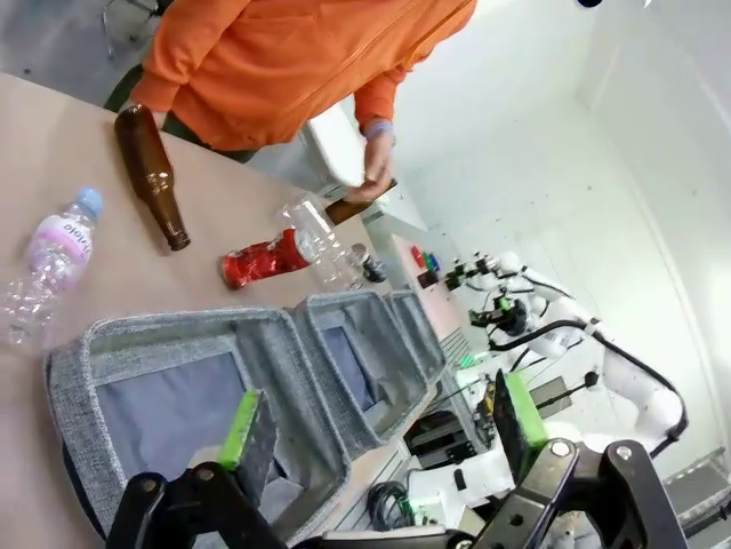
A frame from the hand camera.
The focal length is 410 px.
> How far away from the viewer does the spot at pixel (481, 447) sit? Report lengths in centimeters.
189.1 centimeters
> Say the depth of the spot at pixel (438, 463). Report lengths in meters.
1.943 meters
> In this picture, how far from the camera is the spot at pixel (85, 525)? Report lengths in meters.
0.220 meters
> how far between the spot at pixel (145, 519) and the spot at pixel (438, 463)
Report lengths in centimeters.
210.4 centimeters
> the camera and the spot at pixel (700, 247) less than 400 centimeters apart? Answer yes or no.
Yes
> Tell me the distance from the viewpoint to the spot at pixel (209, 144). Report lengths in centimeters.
73.1 centimeters
